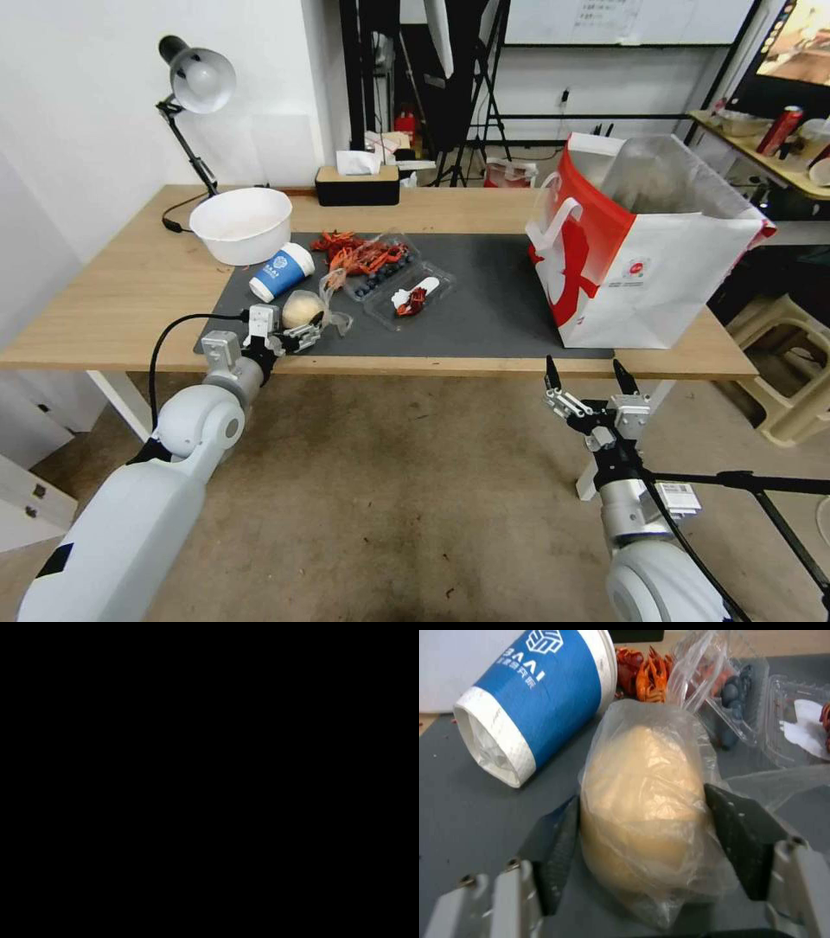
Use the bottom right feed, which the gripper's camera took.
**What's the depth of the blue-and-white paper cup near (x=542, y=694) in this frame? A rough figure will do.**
That's 6in.

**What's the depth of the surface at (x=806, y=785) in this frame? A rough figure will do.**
That's 6in.

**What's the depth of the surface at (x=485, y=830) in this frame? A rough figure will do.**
That's 5in.

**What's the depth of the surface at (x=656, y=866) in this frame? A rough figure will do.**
That's 4in.

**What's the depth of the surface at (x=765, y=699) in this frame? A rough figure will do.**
That's 10in.

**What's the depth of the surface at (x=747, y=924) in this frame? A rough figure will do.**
That's 4in.

